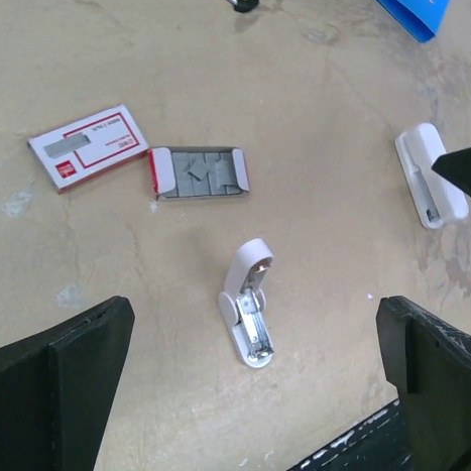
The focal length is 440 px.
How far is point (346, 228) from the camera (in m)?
0.406
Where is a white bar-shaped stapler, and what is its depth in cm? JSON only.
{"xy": [242, 300], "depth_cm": 31.9}
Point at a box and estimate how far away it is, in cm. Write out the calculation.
Pixel: (79, 150)
Edges: (44, 166), (135, 123)
Span in pixels = sqrt((135 - 44)**2 + (166 - 123)**2) = 101 px
Physical span ~ 6.7 cm
Depth = focal length * physical span / span in pixels = 440 * 6.7 / 101 = 29.2 cm
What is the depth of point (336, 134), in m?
0.421
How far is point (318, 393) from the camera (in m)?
0.361
